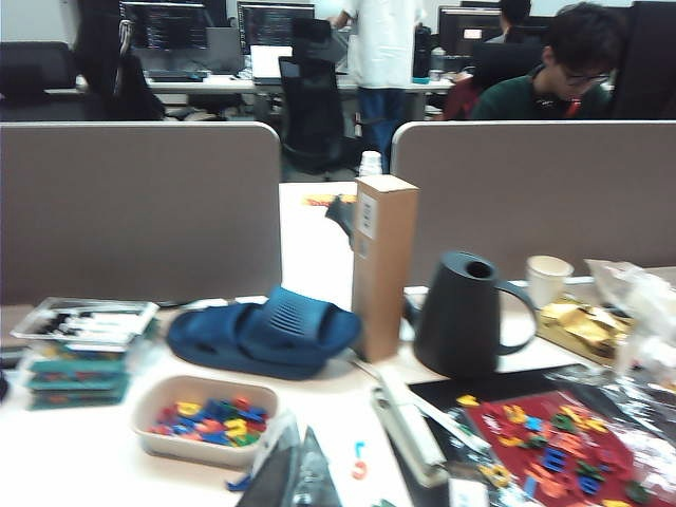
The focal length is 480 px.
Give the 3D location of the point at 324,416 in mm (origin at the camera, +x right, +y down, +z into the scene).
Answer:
(-27, 232, 678)

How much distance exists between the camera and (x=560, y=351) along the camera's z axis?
83.2 centimetres

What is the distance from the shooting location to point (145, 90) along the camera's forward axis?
2.716 meters

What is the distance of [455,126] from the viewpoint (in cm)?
82.1

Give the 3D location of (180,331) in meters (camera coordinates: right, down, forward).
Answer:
(-0.269, 0.130, 0.791)

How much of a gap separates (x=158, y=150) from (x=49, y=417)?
0.415 meters

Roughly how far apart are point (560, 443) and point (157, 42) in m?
3.709

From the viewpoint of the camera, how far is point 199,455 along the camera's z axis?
1.944 feet

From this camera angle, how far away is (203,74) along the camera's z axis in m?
3.517

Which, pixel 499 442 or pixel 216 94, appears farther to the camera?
pixel 216 94

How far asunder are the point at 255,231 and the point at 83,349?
31.8 centimetres

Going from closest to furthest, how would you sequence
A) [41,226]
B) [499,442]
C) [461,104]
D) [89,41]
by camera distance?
[499,442] < [41,226] < [461,104] < [89,41]

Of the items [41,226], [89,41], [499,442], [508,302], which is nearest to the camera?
[499,442]

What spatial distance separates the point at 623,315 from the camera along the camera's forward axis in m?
0.914

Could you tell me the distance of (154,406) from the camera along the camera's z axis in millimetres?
652

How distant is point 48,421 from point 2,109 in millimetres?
1297

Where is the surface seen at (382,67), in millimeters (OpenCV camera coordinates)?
(252, -1202, 3129)

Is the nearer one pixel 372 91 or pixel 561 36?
pixel 561 36

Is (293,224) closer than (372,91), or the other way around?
(293,224)

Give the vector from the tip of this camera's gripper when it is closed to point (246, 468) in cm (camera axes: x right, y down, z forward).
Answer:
(-11.2, 23.1, 50.3)

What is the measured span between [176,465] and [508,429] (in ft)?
1.421

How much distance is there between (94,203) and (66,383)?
0.281 meters

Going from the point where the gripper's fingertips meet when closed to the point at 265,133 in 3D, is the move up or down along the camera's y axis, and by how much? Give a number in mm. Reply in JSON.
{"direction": "up", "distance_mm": 227}

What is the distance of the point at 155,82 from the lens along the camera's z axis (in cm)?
334.2

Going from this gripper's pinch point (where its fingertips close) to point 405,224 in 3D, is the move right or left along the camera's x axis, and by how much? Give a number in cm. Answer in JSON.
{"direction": "right", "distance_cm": 9.7}

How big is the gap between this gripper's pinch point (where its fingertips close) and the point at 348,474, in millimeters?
552

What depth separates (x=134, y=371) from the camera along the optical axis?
74.5 cm
